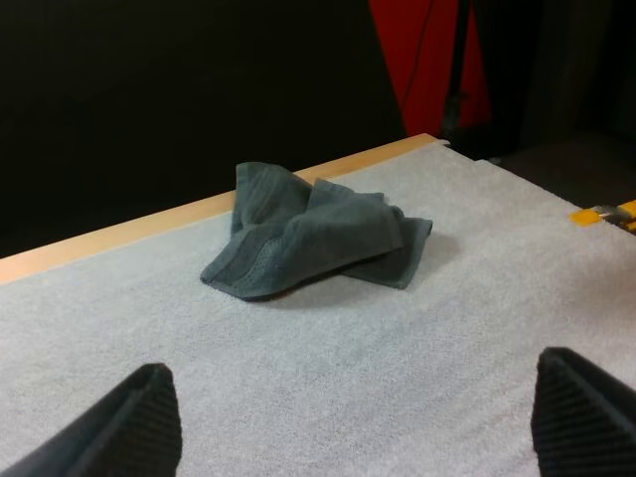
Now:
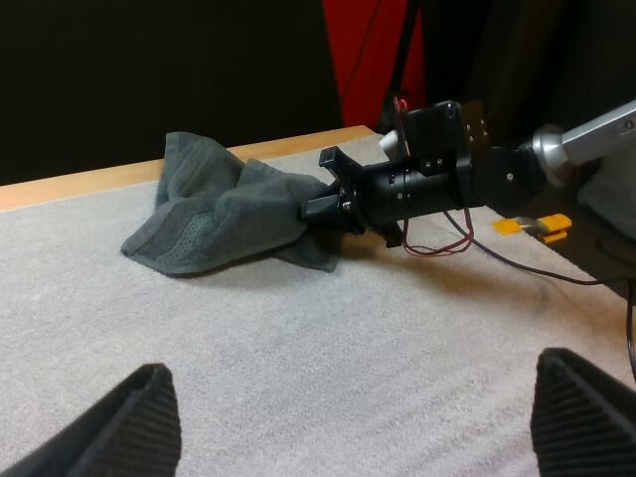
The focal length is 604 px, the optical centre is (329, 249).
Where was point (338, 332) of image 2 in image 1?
[417, 340]
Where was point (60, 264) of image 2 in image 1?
[149, 298]
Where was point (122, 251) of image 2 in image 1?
[202, 280]
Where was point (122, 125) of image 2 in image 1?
[196, 163]
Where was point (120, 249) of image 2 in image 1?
[200, 278]
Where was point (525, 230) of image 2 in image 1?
[605, 218]
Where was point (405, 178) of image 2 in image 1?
moved
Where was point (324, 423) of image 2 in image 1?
[411, 431]
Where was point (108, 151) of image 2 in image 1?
[185, 189]
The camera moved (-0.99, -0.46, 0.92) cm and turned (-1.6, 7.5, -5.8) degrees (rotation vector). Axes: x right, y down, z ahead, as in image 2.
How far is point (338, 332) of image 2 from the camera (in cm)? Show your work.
Match in image 1: (417, 340)
Lens distortion: small
Corrected for the turn = (417, 340) rotated by (1.6, -7.5, 5.8) degrees = (329, 326)
Parallax in x = 329 − 338 = -9 px, too small to triangulate
Depth by eye ≈ 60.3 cm
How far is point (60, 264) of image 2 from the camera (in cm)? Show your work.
Match in image 1: (149, 298)
Lens distortion: small
Corrected for the turn = (149, 298) rotated by (1.6, -7.5, 5.8) degrees = (56, 260)
Parallax in x = 56 − 60 = -4 px, too small to triangulate
Depth by eye ≈ 62.0 cm
